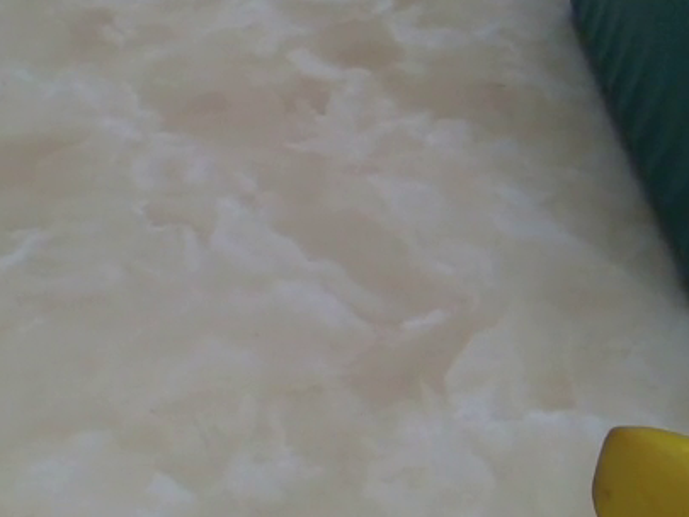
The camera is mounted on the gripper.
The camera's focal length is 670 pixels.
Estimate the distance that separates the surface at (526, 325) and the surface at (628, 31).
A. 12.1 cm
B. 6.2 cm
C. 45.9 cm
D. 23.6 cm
A

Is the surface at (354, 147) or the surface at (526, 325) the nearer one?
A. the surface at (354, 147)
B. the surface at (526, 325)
B

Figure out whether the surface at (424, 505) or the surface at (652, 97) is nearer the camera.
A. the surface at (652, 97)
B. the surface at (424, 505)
B

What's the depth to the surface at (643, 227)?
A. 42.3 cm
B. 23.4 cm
B

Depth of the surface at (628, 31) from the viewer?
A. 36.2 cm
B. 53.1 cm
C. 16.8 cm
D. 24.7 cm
D

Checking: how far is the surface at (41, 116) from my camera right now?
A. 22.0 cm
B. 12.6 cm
A

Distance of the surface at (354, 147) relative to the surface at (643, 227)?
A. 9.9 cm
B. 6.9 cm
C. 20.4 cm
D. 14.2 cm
A

